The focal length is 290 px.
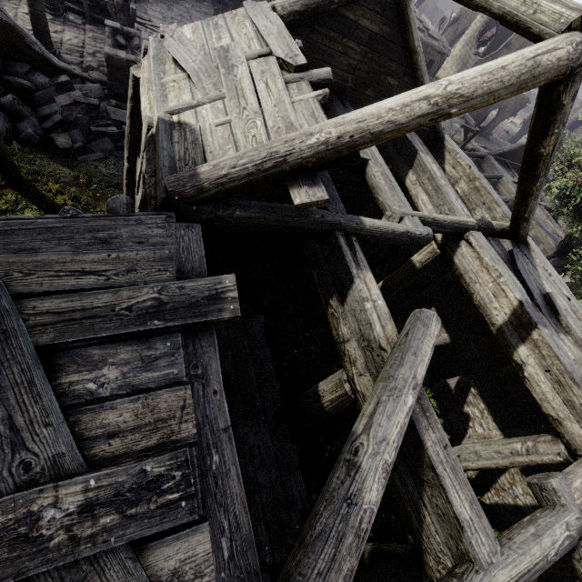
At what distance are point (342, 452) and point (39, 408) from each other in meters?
2.47

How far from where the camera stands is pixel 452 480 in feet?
10.4

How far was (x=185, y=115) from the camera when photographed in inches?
177

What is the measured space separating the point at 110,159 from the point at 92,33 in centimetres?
917

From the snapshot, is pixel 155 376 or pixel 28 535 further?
pixel 155 376

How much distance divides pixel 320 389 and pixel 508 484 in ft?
26.3

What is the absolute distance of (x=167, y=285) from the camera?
288 cm

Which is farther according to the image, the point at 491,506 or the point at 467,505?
the point at 491,506

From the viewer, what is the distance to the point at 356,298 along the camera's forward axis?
4.19 m

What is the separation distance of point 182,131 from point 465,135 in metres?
20.4

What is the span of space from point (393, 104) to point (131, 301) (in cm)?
361

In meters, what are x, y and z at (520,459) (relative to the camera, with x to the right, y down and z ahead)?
(4.70, 3.45, 5.95)

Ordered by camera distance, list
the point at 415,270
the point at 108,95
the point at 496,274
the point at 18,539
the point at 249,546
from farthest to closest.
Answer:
1. the point at 108,95
2. the point at 415,270
3. the point at 496,274
4. the point at 249,546
5. the point at 18,539

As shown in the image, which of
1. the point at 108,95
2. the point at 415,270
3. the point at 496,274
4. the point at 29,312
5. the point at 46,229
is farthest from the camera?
the point at 108,95

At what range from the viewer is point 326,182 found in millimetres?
5191

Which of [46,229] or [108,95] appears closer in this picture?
[46,229]

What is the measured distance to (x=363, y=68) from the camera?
7.47m

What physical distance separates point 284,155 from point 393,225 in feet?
9.05

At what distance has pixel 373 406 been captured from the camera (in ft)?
9.66

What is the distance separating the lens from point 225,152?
159 inches

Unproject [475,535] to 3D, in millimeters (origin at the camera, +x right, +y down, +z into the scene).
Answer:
(1866, 2475, 2949)

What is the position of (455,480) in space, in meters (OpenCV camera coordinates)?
(1.80, 2.08, 3.19)

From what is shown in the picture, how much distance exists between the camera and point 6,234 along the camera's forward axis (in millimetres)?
2885
